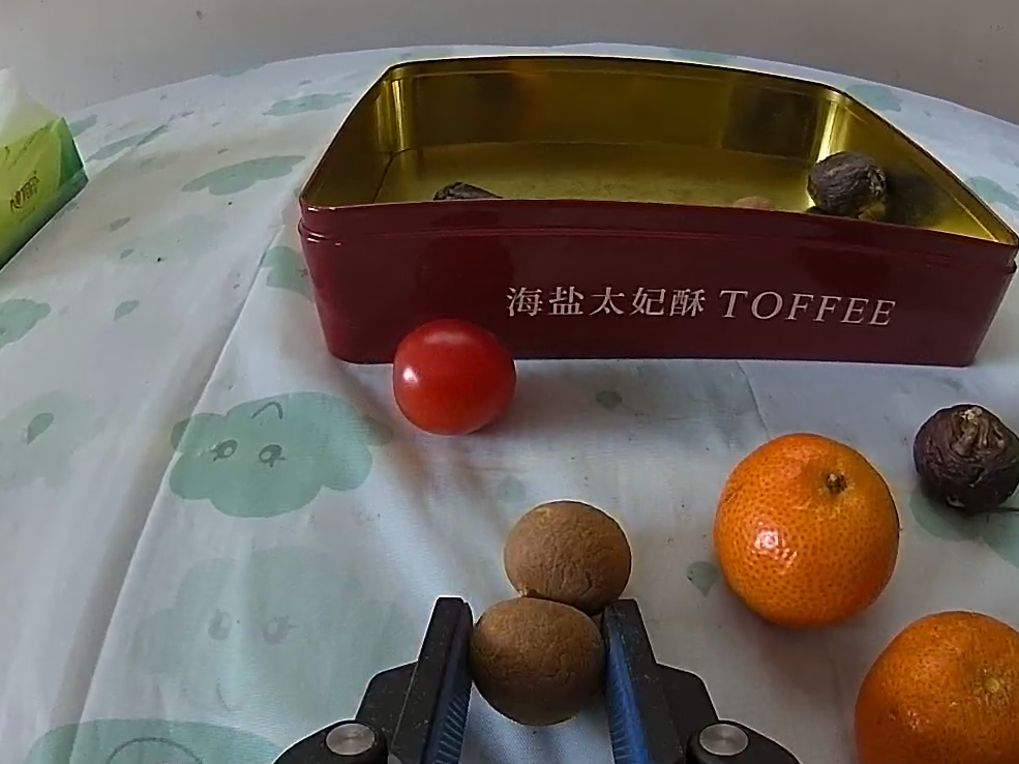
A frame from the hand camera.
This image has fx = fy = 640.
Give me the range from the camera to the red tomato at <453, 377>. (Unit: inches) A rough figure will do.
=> 6 inches
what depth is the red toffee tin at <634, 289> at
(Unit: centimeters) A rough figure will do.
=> 17 centimeters
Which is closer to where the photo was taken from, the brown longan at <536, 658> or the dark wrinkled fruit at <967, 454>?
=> The brown longan
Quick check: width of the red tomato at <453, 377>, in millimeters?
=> 31 millimeters
